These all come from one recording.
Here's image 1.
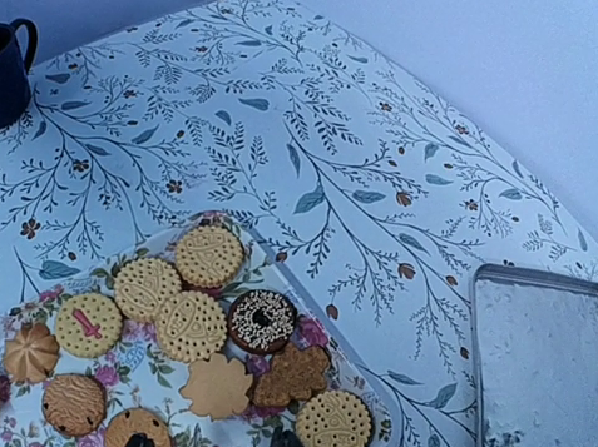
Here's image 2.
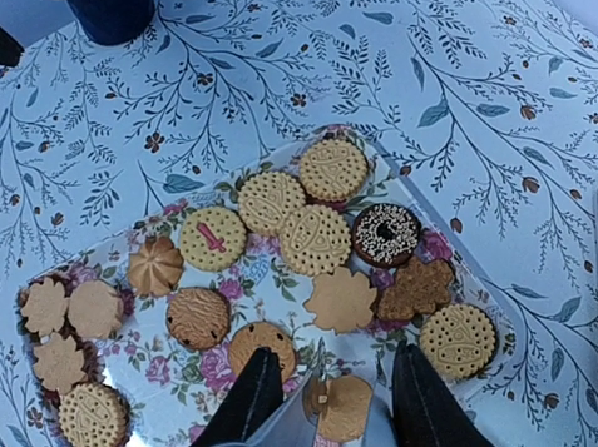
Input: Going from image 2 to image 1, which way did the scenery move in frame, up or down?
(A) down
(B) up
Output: A
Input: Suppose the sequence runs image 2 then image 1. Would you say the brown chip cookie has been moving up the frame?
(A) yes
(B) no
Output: B
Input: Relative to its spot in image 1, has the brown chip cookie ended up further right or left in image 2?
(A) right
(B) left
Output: A
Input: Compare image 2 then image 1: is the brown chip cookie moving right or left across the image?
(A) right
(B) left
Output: B
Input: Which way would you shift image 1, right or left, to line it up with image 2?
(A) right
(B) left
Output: A
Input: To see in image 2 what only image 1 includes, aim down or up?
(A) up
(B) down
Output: A
